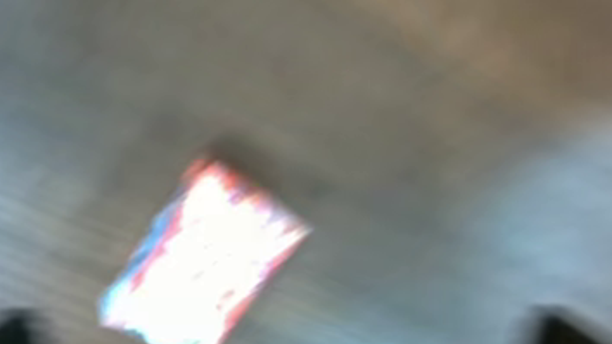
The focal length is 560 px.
Q: Which is closer: the surface at (4,127), the surface at (362,111)?
A: the surface at (4,127)
B: the surface at (362,111)
A: A
Q: How far away from the viewer does the surface at (206,329) sit?
A: 23.2 centimetres
B: 5.1 centimetres
C: 10.8 centimetres
A: A
Q: What's the depth to the surface at (422,73)?
A: 38.8 centimetres
B: 25.9 centimetres
A: B
Q: what depth is the surface at (94,313) at
A: 25.3 centimetres
B: 67.5 centimetres
C: 41.4 centimetres
D: 15.5 centimetres
A: A
Q: How much is the distance from the surface at (94,313) to the surface at (422,73)?
A: 12.6 centimetres
B: 39.7 centimetres
C: 27.1 centimetres
D: 18.5 centimetres
A: D
Q: Find the depth of the surface at (92,327).
A: 13.5 centimetres
B: 25.5 centimetres
C: 7.2 centimetres
A: B
Q: what is distance of the surface at (274,178) to the camera
A: 25.6 centimetres
B: 11.8 centimetres
A: A
